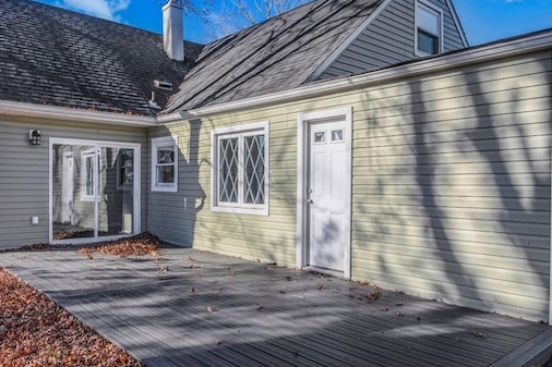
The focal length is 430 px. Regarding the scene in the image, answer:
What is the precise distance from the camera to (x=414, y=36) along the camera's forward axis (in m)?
9.13

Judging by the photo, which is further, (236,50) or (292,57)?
(236,50)

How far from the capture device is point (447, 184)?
14.9ft

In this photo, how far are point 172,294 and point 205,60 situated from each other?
806 centimetres

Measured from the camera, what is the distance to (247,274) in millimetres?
5763

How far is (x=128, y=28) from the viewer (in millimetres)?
11605

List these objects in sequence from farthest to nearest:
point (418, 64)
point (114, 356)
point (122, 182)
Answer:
1. point (122, 182)
2. point (418, 64)
3. point (114, 356)

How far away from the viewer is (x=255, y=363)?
293cm

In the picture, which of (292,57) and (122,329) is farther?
(292,57)

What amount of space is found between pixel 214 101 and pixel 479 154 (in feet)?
15.1

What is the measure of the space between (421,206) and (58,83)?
23.2ft

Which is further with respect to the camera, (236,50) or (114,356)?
(236,50)

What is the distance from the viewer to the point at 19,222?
298 inches

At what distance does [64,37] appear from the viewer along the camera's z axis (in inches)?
384

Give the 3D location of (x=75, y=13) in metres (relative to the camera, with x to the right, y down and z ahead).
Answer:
(-5.03, -4.27, 10.76)

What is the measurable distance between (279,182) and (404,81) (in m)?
2.33

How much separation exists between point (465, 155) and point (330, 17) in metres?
5.22

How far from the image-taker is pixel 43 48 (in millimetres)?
8984

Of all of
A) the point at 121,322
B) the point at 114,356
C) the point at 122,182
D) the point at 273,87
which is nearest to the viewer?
the point at 114,356

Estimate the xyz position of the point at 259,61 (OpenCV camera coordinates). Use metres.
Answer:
(-0.34, -2.40, 8.52)

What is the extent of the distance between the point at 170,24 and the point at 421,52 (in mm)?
6495

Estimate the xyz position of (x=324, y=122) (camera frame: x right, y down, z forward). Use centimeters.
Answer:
(66, -83, 592)

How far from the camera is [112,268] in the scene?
6.12m
